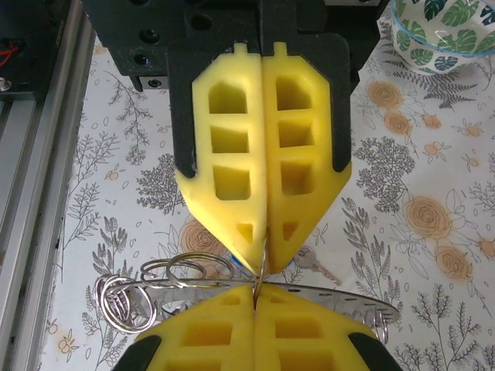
Question: Along the line the hand is pointing, how far ahead of the fingertips does the green-patterned bowl located at <444, 34> lie? In mm, please.
Answer: 339 millimeters

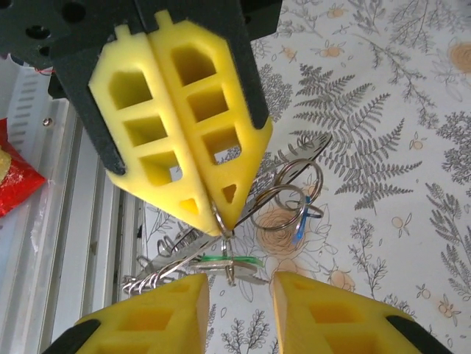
Question: Along the line the hand is pointing, how far ahead of the fingertips does the blue key located at <299, 231> lie? In mm, please.
Answer: 116 millimeters

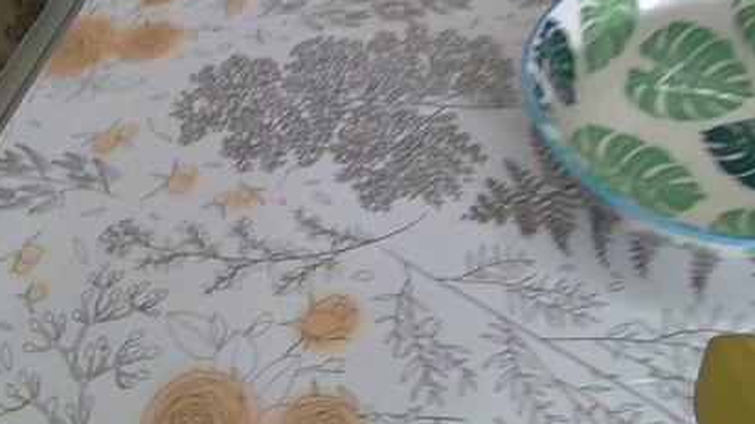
Question: Along the line the hand is pointing, how far ahead of the fingertips does the bowl located at <730, 107> lie? In mm, please.
Answer: 175 millimeters

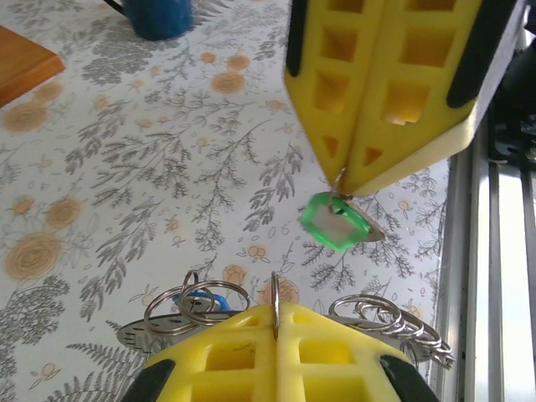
Question: Along the line the hand is pointing, how far ahead of the fingertips does the green key lie? In mm, please.
Answer: 22 millimeters

